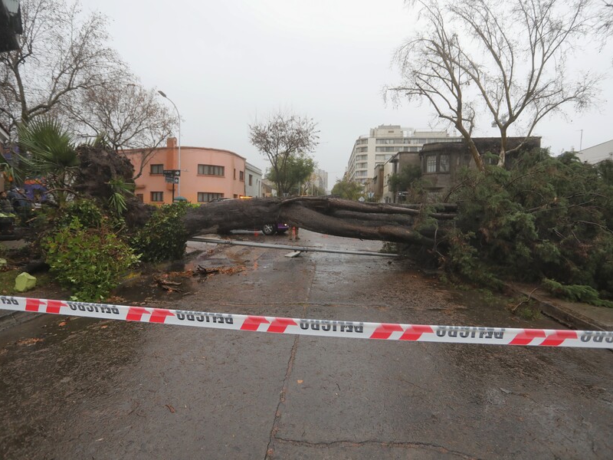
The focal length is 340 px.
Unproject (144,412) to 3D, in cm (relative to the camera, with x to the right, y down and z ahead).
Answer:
(-120, 135, 255)

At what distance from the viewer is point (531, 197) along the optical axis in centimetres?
659

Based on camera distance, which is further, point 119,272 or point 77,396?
point 119,272

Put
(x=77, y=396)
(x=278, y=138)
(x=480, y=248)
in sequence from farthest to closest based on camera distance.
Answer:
(x=278, y=138), (x=480, y=248), (x=77, y=396)

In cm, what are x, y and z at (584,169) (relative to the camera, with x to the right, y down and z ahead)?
(584, -127, 688)

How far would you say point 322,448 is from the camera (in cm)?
218

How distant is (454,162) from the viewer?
32169 mm

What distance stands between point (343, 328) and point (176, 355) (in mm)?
1919

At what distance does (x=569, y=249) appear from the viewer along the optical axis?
227 inches

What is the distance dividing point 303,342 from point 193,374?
1.30 meters

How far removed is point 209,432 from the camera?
2.32m

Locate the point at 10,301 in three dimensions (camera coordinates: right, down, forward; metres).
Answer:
(-2.75, 0.66, 3.22)

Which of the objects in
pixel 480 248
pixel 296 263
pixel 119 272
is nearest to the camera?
pixel 119 272

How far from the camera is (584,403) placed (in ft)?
8.92

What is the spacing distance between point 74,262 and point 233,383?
3.53m

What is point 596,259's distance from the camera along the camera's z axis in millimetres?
5389

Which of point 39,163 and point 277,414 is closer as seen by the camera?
point 277,414

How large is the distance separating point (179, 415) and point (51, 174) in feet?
19.3

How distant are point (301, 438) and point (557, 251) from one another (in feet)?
17.9

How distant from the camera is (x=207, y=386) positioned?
2913 mm

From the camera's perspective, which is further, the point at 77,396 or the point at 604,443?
the point at 77,396

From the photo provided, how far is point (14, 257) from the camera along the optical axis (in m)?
7.09

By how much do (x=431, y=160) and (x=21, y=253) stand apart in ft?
111
